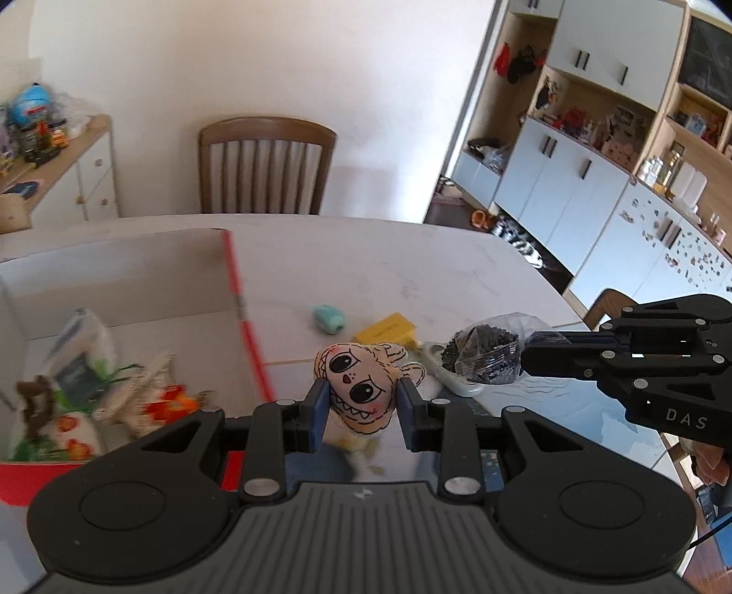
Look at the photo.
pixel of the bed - Not in the image
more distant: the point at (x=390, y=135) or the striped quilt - Not in frame
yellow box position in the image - (x=389, y=330)
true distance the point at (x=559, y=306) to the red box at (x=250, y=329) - 54 centimeters
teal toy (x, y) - (x=328, y=319)
